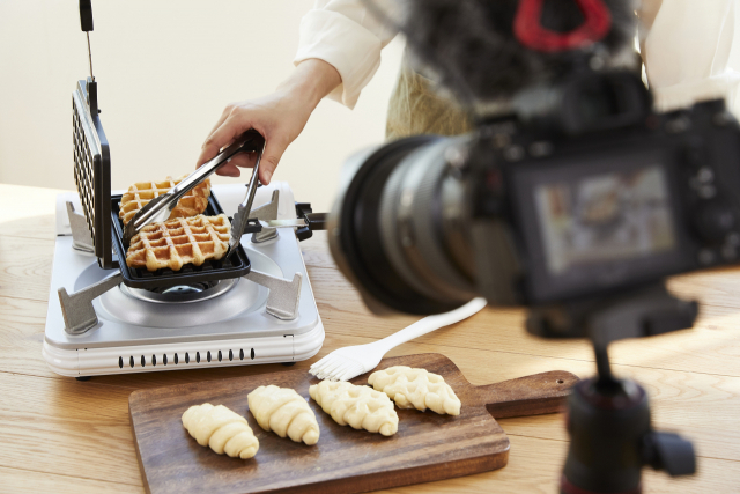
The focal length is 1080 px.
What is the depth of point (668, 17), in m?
1.150
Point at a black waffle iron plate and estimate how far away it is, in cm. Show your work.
Position in the image: (187, 270)
Edge pixels: (116, 251), (250, 268)
Size in pixels = sqrt((250 - 116)^2 + (268 - 251)^2) = 135 px
Real size: about 13.0 cm
Distance = focal length * real size / size in pixels = 1080 * 13.0 / 135 = 104.0 cm
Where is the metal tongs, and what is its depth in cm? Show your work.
Position in the image: (195, 178)
Edge pixels: (124, 235), (264, 148)
Size in pixels = sqrt((264 - 124)^2 + (235 - 148)^2) = 165 px
Real size: about 16.4 cm
Distance = focal length * real size / size in pixels = 1080 * 16.4 / 165 = 107.3 cm
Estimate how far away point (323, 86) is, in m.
1.258
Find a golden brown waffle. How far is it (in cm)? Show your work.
Position in the image: (179, 242)
Edge pixels: (126, 255), (230, 231)
Size in pixels = sqrt((230 - 126)^2 + (255 - 231)^2) = 107 px
Real size: about 10.7 cm
Distance = focal length * real size / size in pixels = 1080 * 10.7 / 107 = 108.0 cm
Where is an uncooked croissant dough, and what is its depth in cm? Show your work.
Position in the image: (416, 389)
Edge pixels: (370, 375), (461, 404)
Size in pixels = sqrt((461 - 370)^2 + (404 - 375)^2) = 96 px
Real size: about 8.6 cm
Distance = focal length * real size / size in pixels = 1080 * 8.6 / 96 = 96.8 cm
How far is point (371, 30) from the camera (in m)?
1.258
